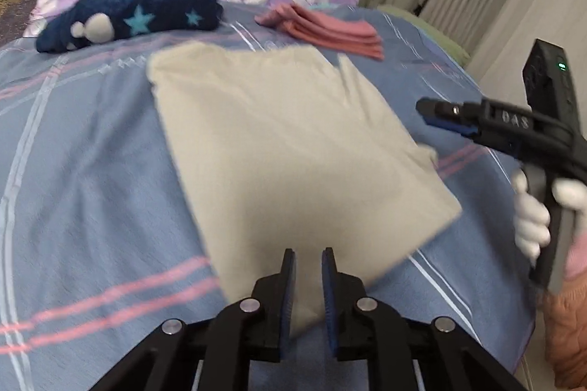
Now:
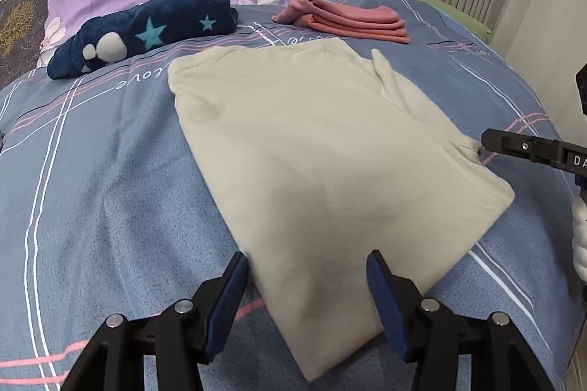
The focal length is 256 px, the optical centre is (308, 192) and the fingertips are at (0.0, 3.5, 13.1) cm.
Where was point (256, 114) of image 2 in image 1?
[226, 114]
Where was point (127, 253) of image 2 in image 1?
[99, 229]
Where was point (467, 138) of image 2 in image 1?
[422, 150]
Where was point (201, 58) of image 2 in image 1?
[180, 53]
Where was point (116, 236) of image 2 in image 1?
[89, 213]
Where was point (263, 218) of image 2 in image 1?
[224, 208]
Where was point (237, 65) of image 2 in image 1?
[212, 64]
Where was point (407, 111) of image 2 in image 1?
[367, 121]
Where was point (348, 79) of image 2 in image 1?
[315, 88]
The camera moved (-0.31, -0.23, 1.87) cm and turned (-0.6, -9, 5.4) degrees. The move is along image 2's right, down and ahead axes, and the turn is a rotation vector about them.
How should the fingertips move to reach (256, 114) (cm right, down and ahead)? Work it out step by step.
Same point in image 1: (226, 114)
Lens distortion: small
With the camera's turn undone = (226, 114) rotated by (0.6, 9, -5.4) degrees = (262, 120)
Disparity in x = 262 - 256 = 6 px, too small to triangulate
Depth by eye ~ 19.5 cm
Right of the camera ~ -4.2 cm
Down from the camera ~ -6.3 cm
From the fingertips = (right, down, depth) - fingertips = (-4.2, -6.3, 19.5) - (0.0, 3.5, 13.1) = (-4.2, -9.8, 6.4) cm
If I closed now, would that point be between the fingertips? no
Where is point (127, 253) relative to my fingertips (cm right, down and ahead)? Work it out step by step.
Same point in image 1: (99, 229)
Lens distortion: too large to triangulate
Depth by eye ~ 11.4 cm
Right of the camera ~ -10.2 cm
Down from the camera ~ 3.4 cm
From the fingertips = (right, down, depth) - fingertips = (-10.2, 3.4, 11.4) - (0.0, 3.5, 13.1) = (-10.2, -0.1, -1.7) cm
If I closed now, would that point be between the fingertips? no
